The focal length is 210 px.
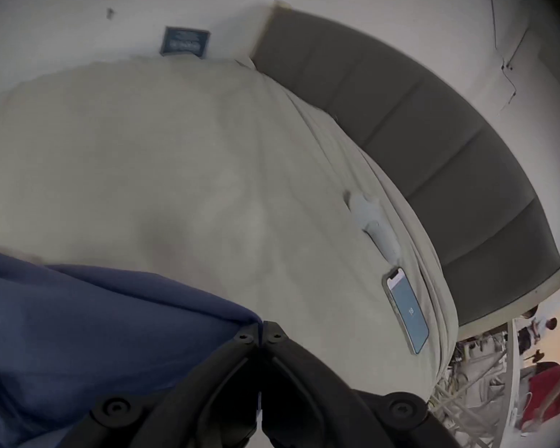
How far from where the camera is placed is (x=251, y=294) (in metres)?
0.159

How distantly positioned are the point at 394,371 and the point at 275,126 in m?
0.392

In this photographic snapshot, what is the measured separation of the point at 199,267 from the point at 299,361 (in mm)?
110

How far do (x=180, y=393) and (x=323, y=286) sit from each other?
6.79 inches

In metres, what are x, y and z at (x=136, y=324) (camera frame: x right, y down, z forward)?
(-0.092, 0.065, 0.101)

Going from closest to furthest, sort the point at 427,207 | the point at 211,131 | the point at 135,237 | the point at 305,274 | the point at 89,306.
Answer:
the point at 89,306 → the point at 135,237 → the point at 305,274 → the point at 211,131 → the point at 427,207

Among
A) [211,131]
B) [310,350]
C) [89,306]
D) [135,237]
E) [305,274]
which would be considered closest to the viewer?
[89,306]

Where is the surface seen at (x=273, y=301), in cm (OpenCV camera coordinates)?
(-0.5, 6.5, 16.5)

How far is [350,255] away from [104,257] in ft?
0.824

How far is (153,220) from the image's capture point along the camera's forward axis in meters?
0.149

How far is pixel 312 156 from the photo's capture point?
1.015ft

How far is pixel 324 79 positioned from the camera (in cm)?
43.1

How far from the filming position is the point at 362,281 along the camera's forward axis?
0.233 metres

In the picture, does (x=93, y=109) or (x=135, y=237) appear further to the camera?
(x=93, y=109)

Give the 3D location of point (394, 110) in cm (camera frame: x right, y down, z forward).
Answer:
(23.4, -22.7, 33.7)

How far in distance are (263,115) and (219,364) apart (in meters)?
0.344

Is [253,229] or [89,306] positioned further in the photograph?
[253,229]

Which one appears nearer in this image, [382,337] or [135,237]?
[135,237]

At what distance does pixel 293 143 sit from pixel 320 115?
0.154 m

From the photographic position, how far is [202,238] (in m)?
0.163

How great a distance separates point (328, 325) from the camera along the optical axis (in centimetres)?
18.0

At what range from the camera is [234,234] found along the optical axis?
0.179 meters

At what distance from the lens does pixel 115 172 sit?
0.492 feet
